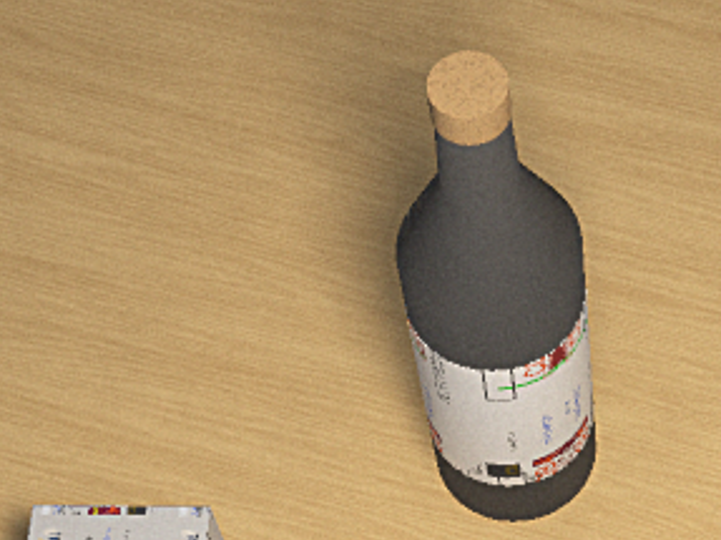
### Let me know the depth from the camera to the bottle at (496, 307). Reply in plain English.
In camera coordinates, the bottle at (496, 307) has a depth of 97.2 cm.

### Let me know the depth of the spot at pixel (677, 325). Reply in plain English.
In camera coordinates, the spot at pixel (677, 325) has a depth of 118.0 cm.

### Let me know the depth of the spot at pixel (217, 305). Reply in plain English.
In camera coordinates, the spot at pixel (217, 305) has a depth of 121.4 cm.

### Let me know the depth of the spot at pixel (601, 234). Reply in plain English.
In camera coordinates, the spot at pixel (601, 234) has a depth of 121.0 cm.

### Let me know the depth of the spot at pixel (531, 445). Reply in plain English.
In camera coordinates, the spot at pixel (531, 445) has a depth of 107.1 cm.

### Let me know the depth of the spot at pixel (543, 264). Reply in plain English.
In camera coordinates, the spot at pixel (543, 264) has a depth of 96.9 cm.

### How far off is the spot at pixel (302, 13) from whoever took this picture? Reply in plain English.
Along the camera's viewing axis, the spot at pixel (302, 13) is 129.7 cm out.

